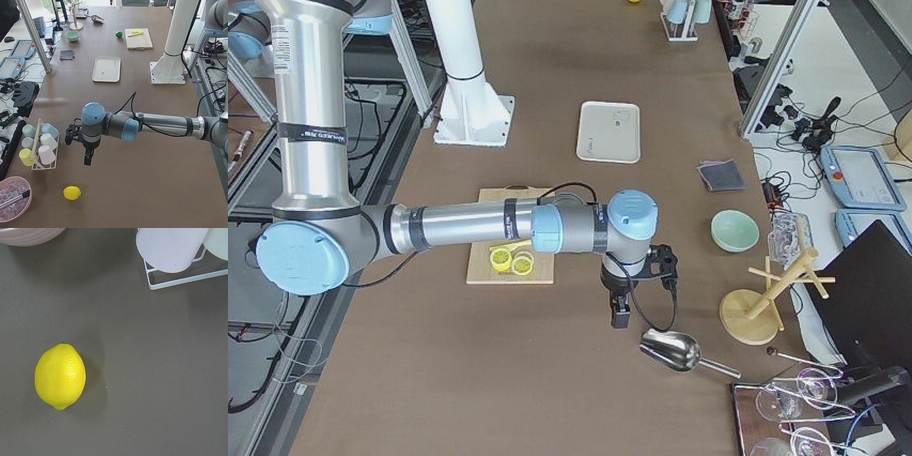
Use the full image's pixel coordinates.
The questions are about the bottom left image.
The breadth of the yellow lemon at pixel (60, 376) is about 0.072m.
